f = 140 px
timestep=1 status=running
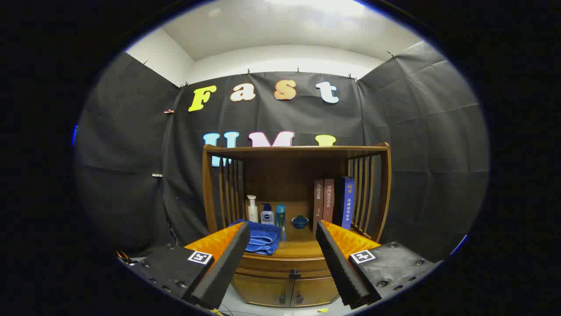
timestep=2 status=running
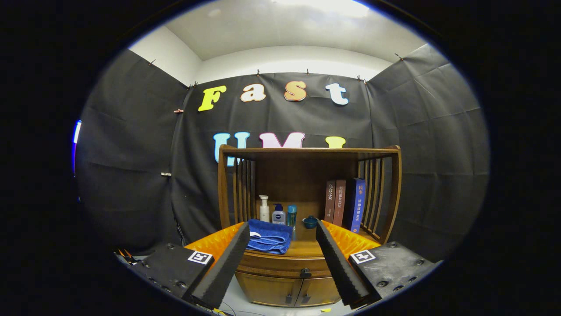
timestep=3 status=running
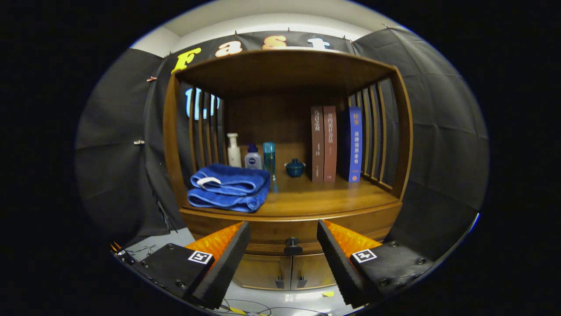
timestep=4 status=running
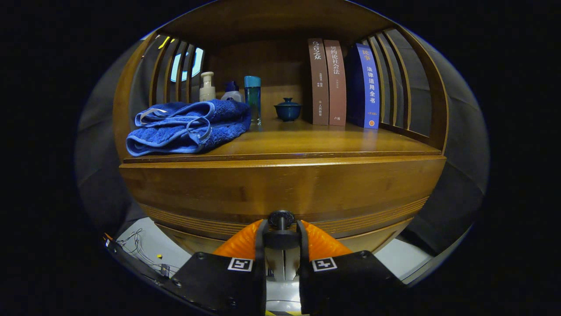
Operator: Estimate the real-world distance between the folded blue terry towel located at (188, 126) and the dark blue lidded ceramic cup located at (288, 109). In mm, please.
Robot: Around 258 mm.
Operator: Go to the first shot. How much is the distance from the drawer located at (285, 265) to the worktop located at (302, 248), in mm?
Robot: Around 103 mm.
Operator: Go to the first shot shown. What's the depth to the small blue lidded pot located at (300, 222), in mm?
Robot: Around 591 mm.
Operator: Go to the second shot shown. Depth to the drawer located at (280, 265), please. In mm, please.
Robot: Around 344 mm.
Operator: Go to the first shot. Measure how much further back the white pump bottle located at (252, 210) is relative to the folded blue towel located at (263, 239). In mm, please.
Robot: Around 200 mm.
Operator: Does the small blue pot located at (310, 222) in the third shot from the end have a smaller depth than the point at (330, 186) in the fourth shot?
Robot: Nope.
